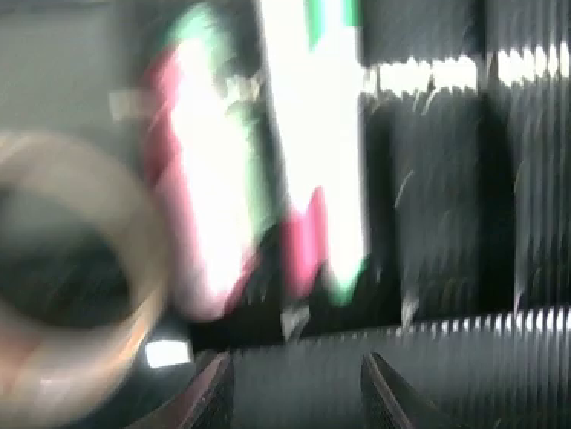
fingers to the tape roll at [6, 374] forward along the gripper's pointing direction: 2.3 cm
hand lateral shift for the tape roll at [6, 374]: 9.8 cm to the left
